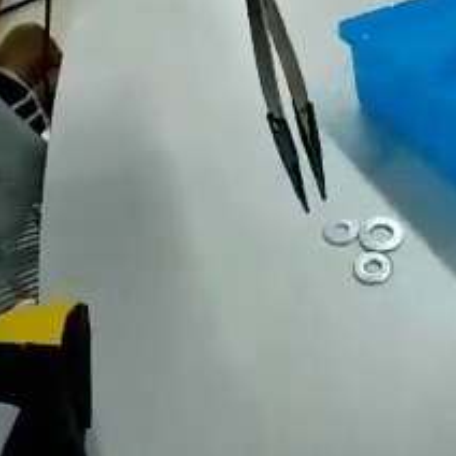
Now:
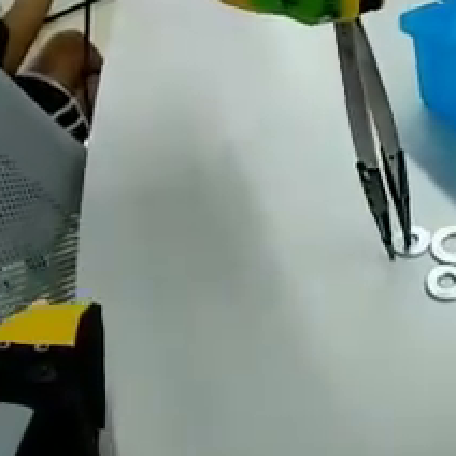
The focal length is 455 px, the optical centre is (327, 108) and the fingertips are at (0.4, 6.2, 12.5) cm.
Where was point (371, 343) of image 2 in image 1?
[303, 322]
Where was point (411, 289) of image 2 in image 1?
[340, 274]
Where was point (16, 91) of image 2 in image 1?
out of view
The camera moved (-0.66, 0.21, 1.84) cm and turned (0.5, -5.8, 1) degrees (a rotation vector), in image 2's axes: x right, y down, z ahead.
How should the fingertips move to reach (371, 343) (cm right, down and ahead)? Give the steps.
Same point in image 1: (303, 322)
Lens distortion: too large to triangulate
Estimated depth ≈ 13.9 cm
Right of the camera ≈ 1.5 cm
Down from the camera ≈ 7.9 cm
Offset = (right, down, depth) − fingertips = (1.5, 7.9, 13.9) − (0.4, 6.2, 12.5) = (1.1, 1.7, 1.4) cm
Would closing now pinch that exact spot? maybe
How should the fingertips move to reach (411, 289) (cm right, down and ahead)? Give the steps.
Same point in image 1: (340, 274)
Lens distortion: too large to triangulate
Estimated depth ≈ 15.4 cm
Right of the camera ≈ 3.1 cm
Down from the camera ≈ 6.6 cm
Offset = (right, down, depth) − fingertips = (3.1, 6.6, 15.4) − (0.4, 6.2, 12.5) = (2.7, 0.4, 2.9) cm
Would closing now pinch that exact spot? no
